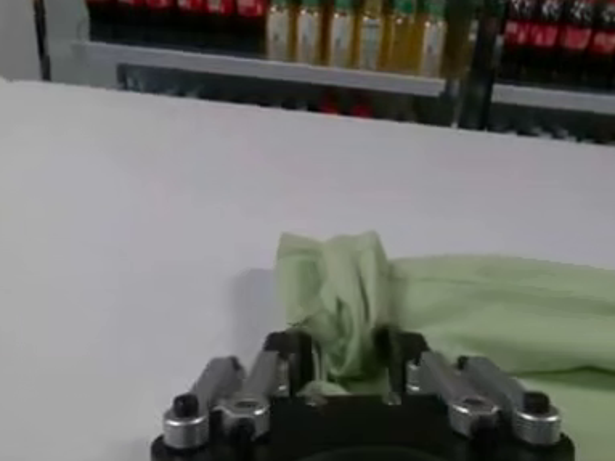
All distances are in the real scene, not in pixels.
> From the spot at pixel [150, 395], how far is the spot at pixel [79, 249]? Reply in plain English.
distance from the spot at pixel [150, 395] to the spot at pixel [79, 249] is roughly 4.9 inches
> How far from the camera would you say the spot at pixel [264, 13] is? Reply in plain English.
Measured from the camera, the spot at pixel [264, 13] is 48.1 inches away.
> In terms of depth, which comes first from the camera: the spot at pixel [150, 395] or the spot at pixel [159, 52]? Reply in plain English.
Measured from the camera, the closer of the spot at pixel [150, 395] and the spot at pixel [159, 52] is the spot at pixel [150, 395].
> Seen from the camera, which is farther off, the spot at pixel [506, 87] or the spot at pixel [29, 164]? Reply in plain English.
Of the spot at pixel [506, 87] and the spot at pixel [29, 164], the camera is farther from the spot at pixel [506, 87].
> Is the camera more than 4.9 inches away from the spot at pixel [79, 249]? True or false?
True
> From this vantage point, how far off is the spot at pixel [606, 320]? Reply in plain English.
The spot at pixel [606, 320] is at a depth of 10.7 inches.
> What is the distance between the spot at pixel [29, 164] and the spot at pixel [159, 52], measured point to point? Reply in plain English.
As the crow flies, the spot at pixel [29, 164] to the spot at pixel [159, 52] is 35.7 inches.
